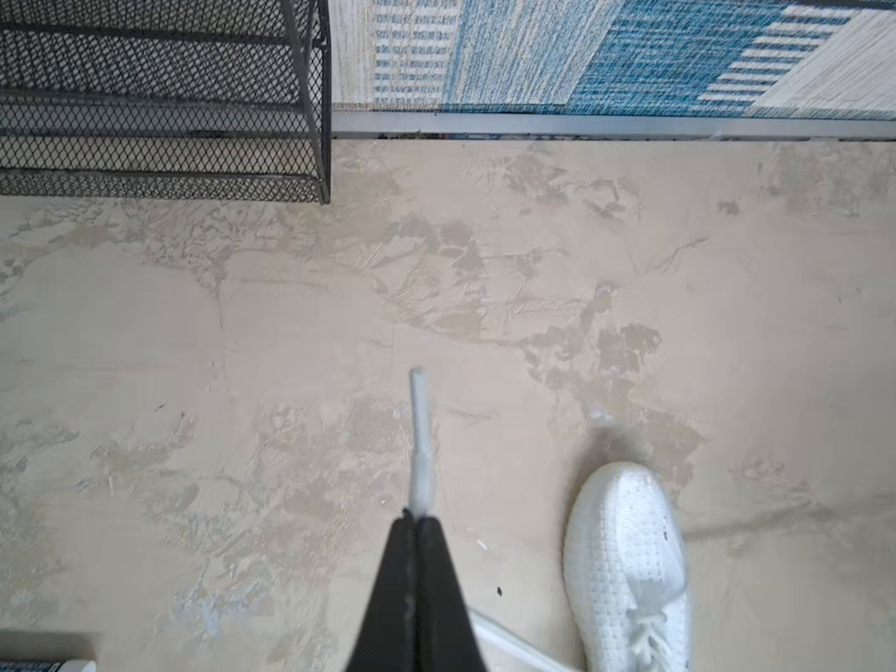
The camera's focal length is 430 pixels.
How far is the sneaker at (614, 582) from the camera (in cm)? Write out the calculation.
True size ≈ 8.6 cm
Edge pixels: (565, 589), (685, 573)
Size in pixels = sqrt((685 - 565)^2 + (589 - 573)^2) = 121 px
Depth = focal length * true size / size in pixels = 430 * 8.6 / 121 = 30.6 cm
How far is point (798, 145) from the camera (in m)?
0.445
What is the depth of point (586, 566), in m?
0.306
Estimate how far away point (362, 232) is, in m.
0.374
